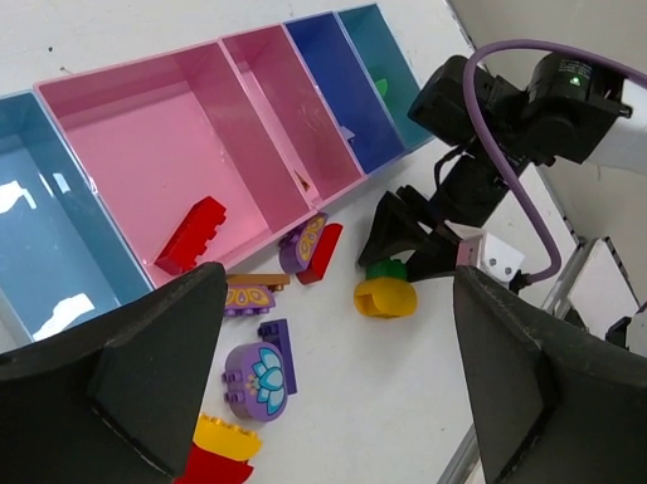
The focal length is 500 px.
<question>Tell the distance of the fingers tips to the red lego @ 205,215. I need it in millimetres. No need to be exact.</question>
<answer>280 mm</answer>
